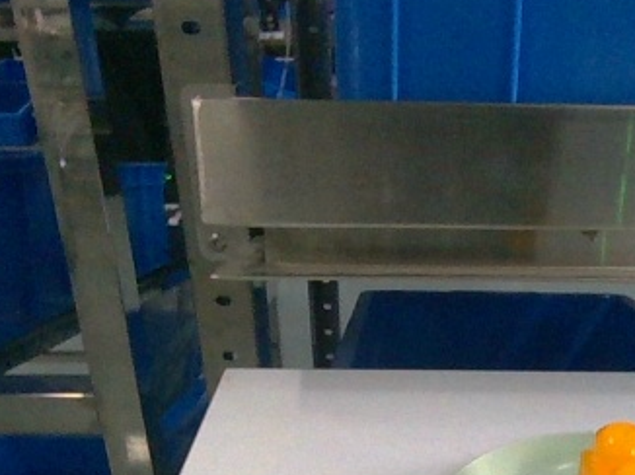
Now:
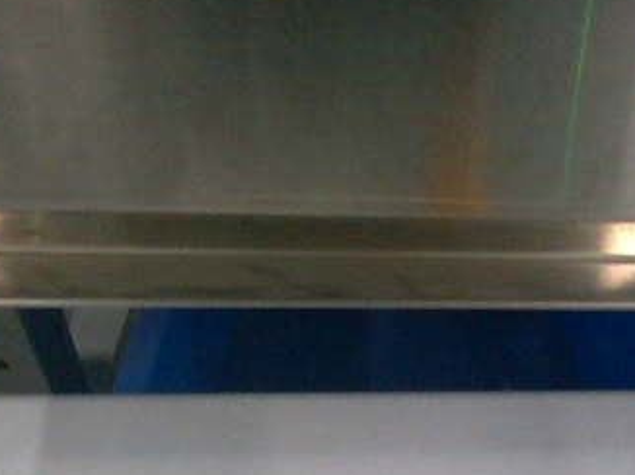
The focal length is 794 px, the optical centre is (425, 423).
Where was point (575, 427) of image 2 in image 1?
[615, 393]
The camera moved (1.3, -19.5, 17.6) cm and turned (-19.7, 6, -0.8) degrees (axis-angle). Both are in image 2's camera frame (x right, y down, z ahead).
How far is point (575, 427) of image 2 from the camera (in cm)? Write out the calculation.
Match in image 1: (615, 393)
Lens distortion: small
Corrected for the turn = (615, 393) rotated by (19.7, -6, 0.8) degrees = (541, 110)
Shift in y = 110 - 427 = -317 px
Pixels from centre = 110 - 423 = -313 px
Depth = (focal length * move down - pixels from centre * move ahead) / shift = (794 * (-19.5) - (-313) * 17.6) / (-317) = (-15483 - (-5508.8)) / (-317) = -9974.2 / (-317) = 31.5 cm
